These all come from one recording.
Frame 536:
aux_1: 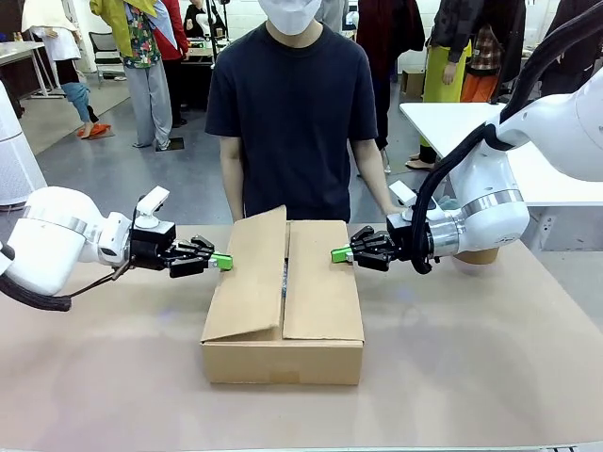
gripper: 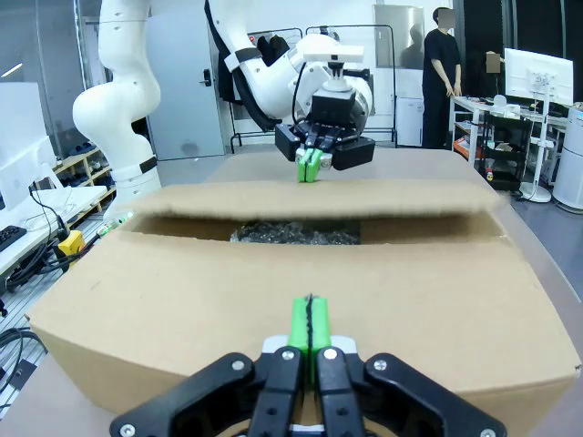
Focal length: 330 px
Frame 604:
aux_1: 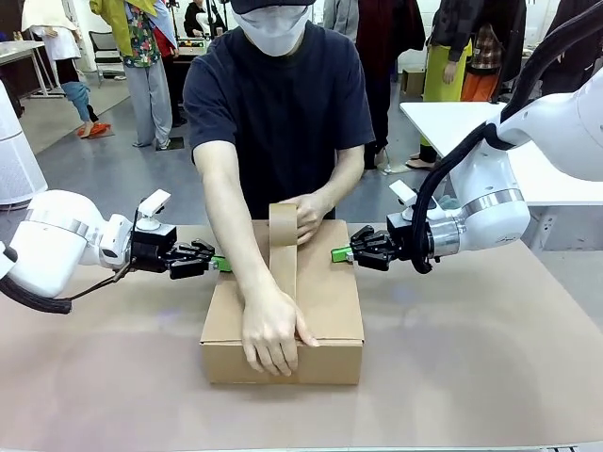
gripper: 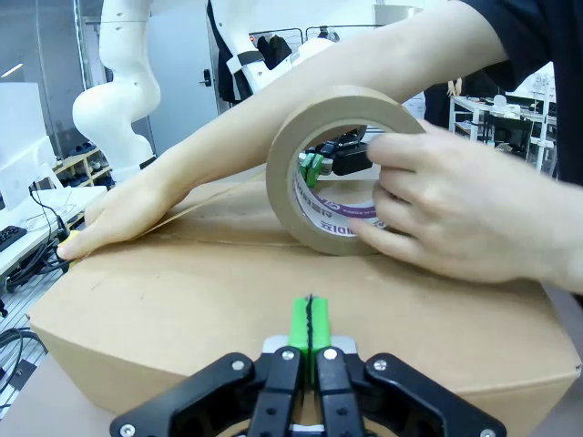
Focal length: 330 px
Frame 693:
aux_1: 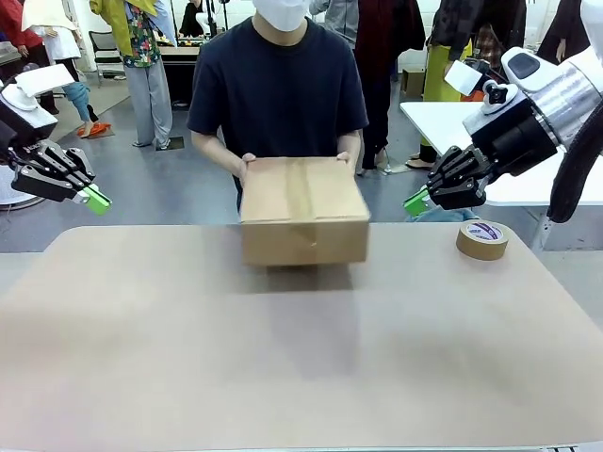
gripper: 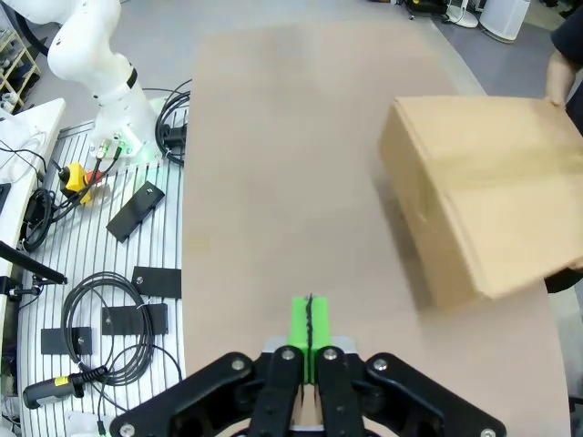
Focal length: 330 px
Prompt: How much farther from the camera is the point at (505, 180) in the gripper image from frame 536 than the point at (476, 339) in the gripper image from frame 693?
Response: 1.88 m

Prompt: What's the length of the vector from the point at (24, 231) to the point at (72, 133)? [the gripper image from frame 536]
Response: 2.76 m

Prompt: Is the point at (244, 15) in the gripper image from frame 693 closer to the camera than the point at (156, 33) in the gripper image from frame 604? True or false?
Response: true

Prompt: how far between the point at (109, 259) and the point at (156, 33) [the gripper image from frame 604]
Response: 4.13 m

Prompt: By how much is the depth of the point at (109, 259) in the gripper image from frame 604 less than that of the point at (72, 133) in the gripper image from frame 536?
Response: 2.56 m

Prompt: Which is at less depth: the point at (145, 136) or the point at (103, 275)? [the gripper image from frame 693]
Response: the point at (103, 275)

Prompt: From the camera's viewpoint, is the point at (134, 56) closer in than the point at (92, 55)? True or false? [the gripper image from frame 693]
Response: false

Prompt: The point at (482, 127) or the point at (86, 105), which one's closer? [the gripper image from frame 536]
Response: the point at (86, 105)

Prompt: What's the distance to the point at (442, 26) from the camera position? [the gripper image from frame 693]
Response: 2.17 m

